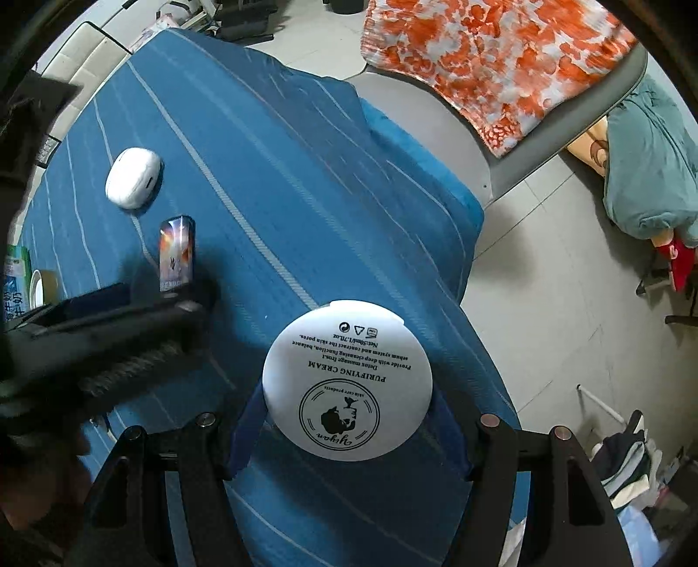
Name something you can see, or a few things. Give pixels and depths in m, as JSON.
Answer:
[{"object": "round white cream jar", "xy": [347, 379], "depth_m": 0.083}, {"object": "blue striped cloth", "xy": [279, 182], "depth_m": 0.133}]

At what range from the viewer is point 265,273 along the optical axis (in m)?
0.134

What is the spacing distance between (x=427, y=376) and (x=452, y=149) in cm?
45.6

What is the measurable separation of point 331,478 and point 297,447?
0.096 feet

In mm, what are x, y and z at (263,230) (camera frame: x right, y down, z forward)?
(-44, -35, 134)

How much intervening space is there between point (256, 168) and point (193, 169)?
48mm

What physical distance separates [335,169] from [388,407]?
13.9 cm

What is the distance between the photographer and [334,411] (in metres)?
0.084

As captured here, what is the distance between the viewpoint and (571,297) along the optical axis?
2.504ft

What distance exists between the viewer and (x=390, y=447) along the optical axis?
0.084m

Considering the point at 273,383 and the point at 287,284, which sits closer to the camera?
the point at 273,383

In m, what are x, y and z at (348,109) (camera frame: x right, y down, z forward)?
(0.004, -0.305, 0.361)

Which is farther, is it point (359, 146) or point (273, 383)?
point (359, 146)

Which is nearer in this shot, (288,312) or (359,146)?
(288,312)

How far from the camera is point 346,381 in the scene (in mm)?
83

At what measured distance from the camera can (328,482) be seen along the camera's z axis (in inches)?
5.26

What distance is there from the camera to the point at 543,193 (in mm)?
763

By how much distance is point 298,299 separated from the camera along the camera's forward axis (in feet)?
0.435
